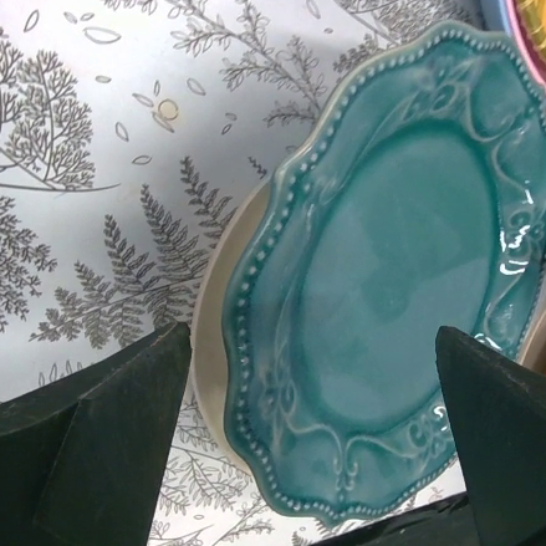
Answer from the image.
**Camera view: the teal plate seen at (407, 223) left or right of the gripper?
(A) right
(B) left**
A

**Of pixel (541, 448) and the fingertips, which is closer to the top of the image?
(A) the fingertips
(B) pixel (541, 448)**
A

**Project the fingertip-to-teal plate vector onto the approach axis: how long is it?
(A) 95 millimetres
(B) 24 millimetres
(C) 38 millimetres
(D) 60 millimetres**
D

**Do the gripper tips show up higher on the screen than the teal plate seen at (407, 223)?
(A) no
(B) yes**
A

